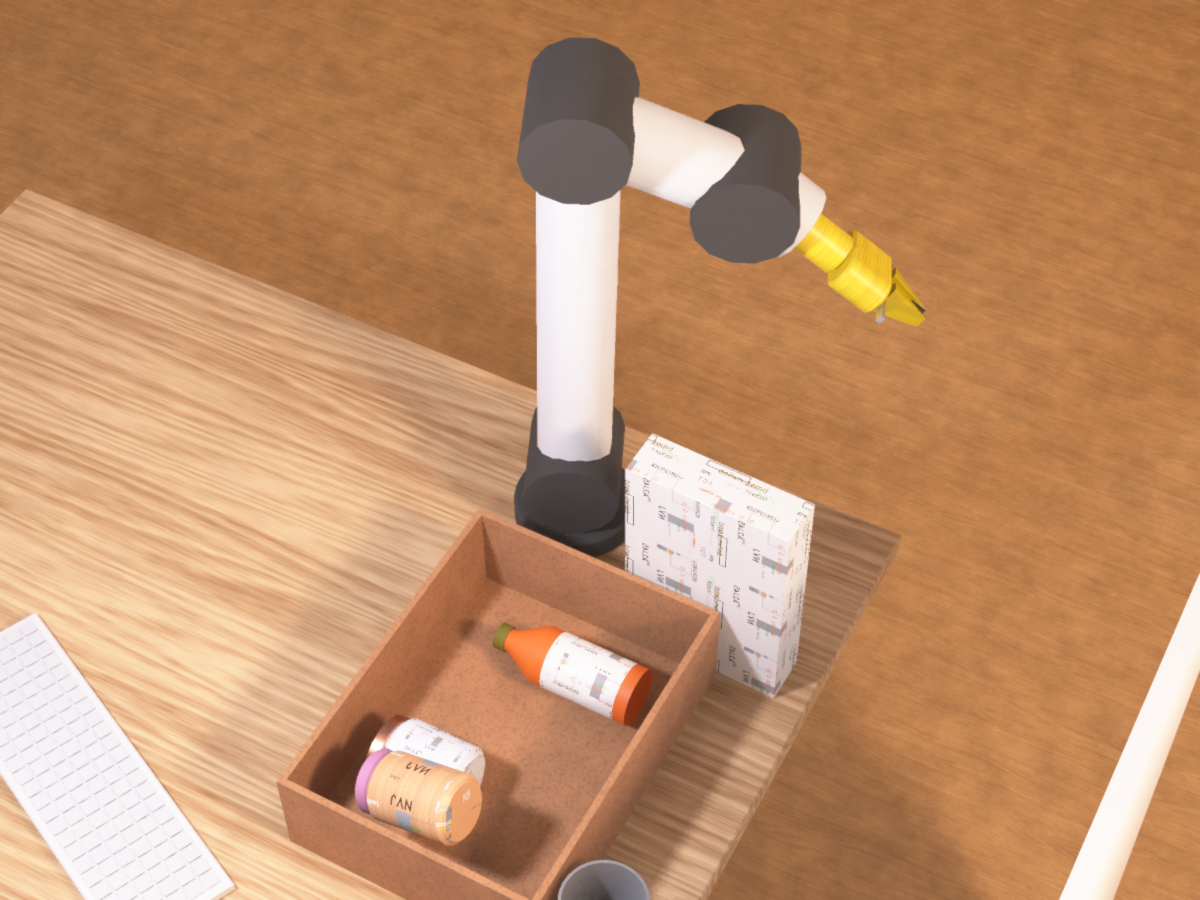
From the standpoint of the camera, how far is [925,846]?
10.752 feet

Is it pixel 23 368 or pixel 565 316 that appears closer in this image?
pixel 565 316

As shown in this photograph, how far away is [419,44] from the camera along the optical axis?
453.2 centimetres

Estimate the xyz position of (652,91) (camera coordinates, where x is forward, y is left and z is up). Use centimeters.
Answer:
(442.9, -11.0, 75.4)

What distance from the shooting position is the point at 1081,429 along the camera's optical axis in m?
3.82

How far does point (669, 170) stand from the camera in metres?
2.04

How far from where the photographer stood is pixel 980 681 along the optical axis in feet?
11.39

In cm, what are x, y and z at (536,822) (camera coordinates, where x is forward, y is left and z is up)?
(222.6, 6.7, -39.4)

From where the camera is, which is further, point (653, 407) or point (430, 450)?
point (653, 407)

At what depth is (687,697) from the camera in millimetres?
2267

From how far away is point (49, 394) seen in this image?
2.62 meters

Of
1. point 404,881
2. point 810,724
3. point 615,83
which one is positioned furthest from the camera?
point 810,724

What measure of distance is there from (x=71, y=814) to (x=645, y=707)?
0.62 m

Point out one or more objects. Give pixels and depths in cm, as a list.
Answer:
- jar (419, 795): 207.9 cm
- box (722, 554): 218.6 cm

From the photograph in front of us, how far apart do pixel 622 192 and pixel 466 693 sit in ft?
6.78

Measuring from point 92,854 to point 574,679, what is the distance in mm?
536

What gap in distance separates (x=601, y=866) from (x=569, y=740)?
237 millimetres

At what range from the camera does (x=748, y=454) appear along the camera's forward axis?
12.431ft
